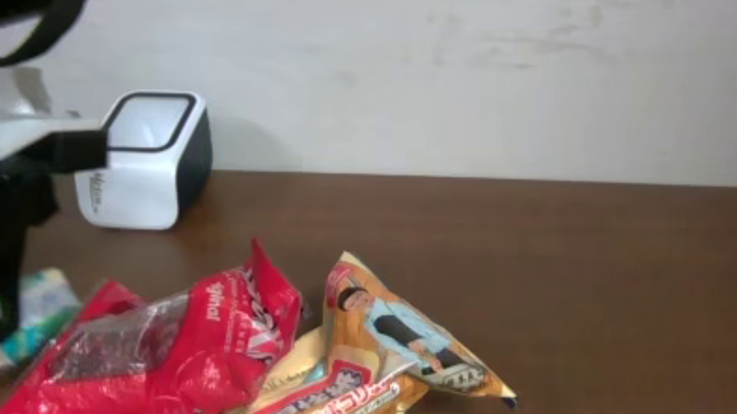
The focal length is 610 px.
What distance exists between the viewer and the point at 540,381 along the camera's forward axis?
1.152ft

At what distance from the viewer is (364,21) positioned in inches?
22.25

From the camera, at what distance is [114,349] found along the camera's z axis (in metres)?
0.307

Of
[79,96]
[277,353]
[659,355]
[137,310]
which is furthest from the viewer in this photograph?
[79,96]

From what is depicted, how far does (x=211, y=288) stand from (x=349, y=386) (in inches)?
3.74

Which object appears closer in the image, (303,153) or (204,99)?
(204,99)

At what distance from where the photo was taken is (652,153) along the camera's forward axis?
588 mm

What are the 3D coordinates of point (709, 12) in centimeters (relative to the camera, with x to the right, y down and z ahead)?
(29.9, -17.0, 52.8)

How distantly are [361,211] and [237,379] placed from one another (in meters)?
0.285

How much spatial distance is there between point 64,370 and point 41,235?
0.860ft

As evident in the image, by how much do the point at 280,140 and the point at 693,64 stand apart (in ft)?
1.305

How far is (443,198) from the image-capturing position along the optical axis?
0.576m

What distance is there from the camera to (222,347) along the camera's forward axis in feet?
0.956

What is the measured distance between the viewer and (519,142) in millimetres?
599

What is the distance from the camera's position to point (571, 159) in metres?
0.599

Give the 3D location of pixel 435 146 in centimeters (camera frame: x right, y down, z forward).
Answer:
(6.8, -6.0, 60.9)

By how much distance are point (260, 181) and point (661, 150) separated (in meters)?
0.397

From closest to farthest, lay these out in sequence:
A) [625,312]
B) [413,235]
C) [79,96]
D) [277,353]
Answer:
[277,353] → [625,312] → [413,235] → [79,96]

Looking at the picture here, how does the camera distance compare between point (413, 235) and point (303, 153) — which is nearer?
point (413, 235)

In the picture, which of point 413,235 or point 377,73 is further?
point 377,73

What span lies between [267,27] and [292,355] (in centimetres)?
36.0

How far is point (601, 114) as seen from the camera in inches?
22.73

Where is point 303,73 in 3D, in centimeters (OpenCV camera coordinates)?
(-6.2, -12.8, 59.4)
